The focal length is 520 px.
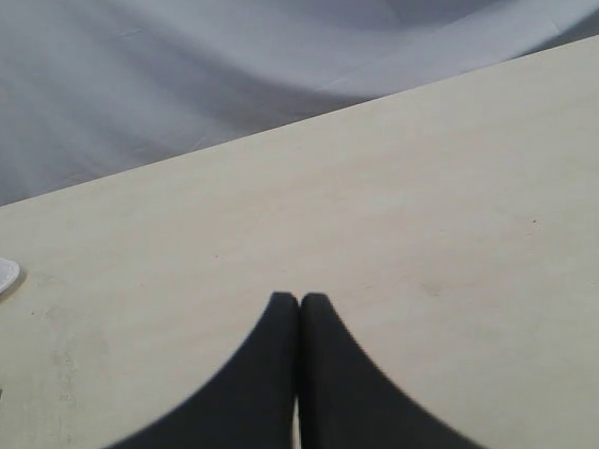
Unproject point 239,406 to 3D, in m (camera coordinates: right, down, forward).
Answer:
(-0.008, 0.024, 0.072)

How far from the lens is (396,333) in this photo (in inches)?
14.57

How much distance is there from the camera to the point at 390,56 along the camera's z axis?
1.191 metres

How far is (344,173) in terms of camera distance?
1.850 ft

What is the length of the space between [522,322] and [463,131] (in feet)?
0.915

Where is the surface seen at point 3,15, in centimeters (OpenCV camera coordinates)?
(-63.1, -44.6, 109.4)

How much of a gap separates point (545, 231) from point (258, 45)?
0.882 metres

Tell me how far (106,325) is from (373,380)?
41.9cm

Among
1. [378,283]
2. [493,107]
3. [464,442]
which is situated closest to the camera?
[464,442]

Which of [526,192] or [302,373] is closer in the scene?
[302,373]

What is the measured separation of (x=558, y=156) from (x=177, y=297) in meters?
0.371

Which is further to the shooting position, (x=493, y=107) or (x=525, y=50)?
(x=525, y=50)

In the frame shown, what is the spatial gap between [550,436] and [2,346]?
17.06 inches

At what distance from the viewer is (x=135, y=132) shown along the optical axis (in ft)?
4.100

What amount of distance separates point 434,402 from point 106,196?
49.2 cm

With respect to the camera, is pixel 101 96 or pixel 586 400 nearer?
pixel 586 400

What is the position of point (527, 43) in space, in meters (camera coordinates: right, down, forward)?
(0.522, -0.417, 1.209)

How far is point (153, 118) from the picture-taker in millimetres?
1231

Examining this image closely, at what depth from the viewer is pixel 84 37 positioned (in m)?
1.124

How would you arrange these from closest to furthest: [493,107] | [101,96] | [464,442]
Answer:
[464,442] → [493,107] → [101,96]

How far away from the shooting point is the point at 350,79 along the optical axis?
3.962 ft

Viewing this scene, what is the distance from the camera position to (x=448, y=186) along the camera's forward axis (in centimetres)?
49.7

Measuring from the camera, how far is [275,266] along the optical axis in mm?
464
